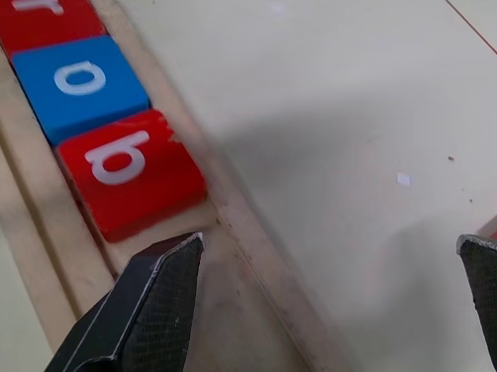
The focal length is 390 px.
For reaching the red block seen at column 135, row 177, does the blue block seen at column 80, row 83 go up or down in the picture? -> down
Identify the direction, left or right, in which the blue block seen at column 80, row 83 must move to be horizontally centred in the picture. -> right
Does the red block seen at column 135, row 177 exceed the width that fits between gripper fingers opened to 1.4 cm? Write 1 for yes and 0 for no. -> 1
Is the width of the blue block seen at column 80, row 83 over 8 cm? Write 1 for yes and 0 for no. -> 0
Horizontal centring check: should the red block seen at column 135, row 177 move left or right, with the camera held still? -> right
